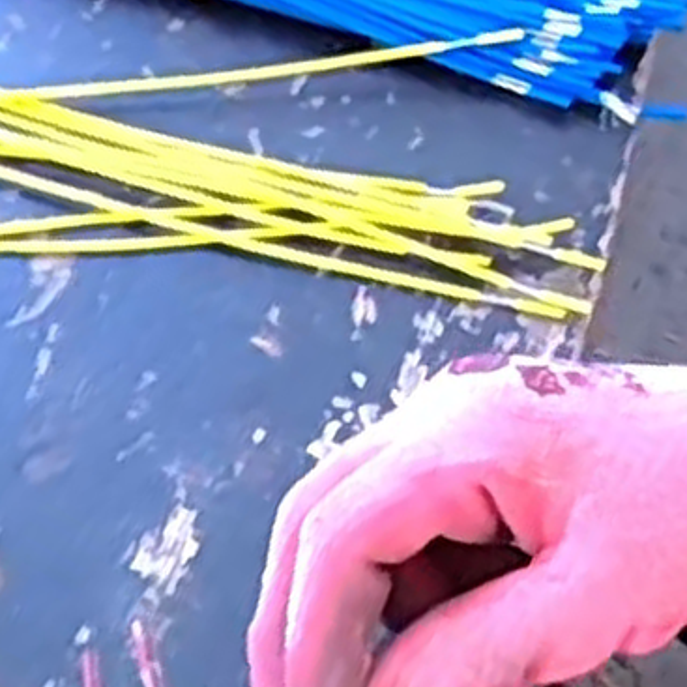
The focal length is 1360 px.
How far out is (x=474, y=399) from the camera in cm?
28.7

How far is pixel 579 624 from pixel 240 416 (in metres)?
0.14

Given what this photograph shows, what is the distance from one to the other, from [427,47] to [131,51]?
10.1cm

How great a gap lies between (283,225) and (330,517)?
0.504ft

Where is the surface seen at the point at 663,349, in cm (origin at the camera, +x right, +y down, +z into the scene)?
(24.2, 0.5, 102.2)

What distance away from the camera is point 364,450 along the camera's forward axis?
300mm

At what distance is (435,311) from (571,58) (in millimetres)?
99

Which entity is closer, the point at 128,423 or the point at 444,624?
the point at 444,624

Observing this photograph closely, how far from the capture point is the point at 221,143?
0.44 meters

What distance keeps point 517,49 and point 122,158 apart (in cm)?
13.2

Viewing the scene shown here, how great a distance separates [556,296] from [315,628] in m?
0.15

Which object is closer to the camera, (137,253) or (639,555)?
(639,555)

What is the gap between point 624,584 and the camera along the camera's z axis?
27.8 centimetres

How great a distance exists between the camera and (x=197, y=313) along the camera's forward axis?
40.9 centimetres

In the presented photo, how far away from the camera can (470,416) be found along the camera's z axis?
0.28 m

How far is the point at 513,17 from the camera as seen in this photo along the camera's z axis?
0.44 meters

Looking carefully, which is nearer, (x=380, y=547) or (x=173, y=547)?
(x=380, y=547)

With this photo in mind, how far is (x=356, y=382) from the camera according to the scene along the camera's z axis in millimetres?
396

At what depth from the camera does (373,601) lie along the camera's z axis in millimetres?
281

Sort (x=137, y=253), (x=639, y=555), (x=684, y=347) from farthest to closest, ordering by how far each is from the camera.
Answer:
1. (x=684, y=347)
2. (x=137, y=253)
3. (x=639, y=555)

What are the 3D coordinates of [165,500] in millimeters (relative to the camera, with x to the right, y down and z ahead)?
(-49, 43, 381)

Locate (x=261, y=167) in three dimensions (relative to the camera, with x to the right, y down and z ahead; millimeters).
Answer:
(-26, -55, 425)

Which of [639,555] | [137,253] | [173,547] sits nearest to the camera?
[639,555]
